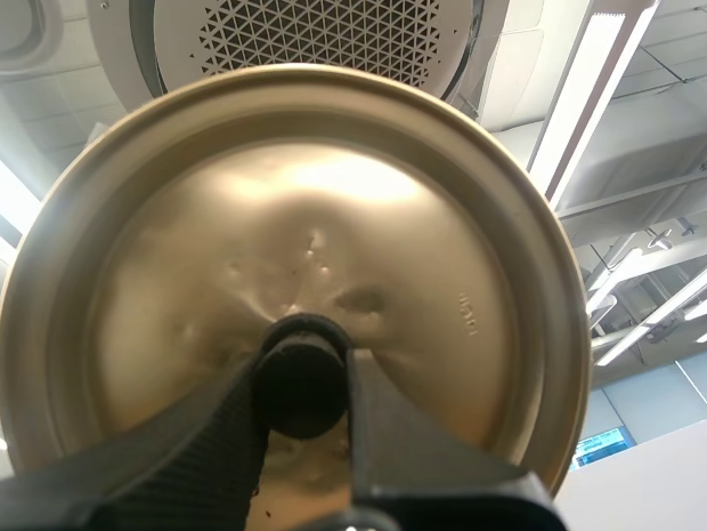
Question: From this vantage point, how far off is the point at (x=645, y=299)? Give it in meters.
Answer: Depth: 4.717 m.

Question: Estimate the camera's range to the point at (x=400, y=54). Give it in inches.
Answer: 42.1 in.

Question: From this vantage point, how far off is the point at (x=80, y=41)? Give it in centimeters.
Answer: It's roughly 125.9 cm from the lens.

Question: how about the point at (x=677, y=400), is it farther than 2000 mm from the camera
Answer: Yes.

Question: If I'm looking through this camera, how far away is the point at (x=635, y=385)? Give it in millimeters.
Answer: Roughly 4758 mm from the viewpoint.

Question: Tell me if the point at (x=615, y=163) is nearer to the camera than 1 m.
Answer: No.

